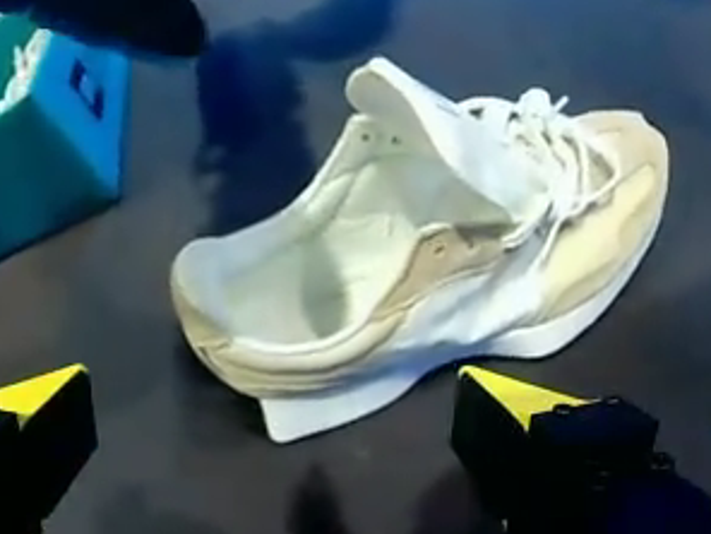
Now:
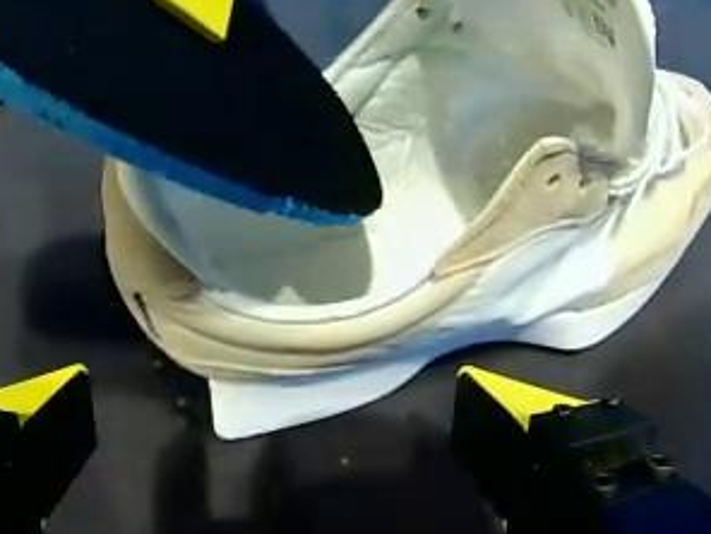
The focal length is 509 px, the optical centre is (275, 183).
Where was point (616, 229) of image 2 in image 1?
[545, 261]
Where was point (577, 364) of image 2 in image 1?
[551, 368]
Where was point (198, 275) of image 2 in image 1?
[231, 332]
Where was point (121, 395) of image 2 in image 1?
[206, 421]
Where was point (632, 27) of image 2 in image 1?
[458, 151]
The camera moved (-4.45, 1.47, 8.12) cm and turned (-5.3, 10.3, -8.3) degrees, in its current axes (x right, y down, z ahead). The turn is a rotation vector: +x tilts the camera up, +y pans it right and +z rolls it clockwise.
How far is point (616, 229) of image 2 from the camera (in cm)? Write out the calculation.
Same point in image 1: (545, 261)
Lens distortion: too large to triangulate
Estimated depth ≈ 15.9 cm
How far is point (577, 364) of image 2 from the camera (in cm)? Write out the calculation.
Same point in image 1: (551, 368)
Lens distortion: too large to triangulate
Estimated depth ≈ 18.0 cm
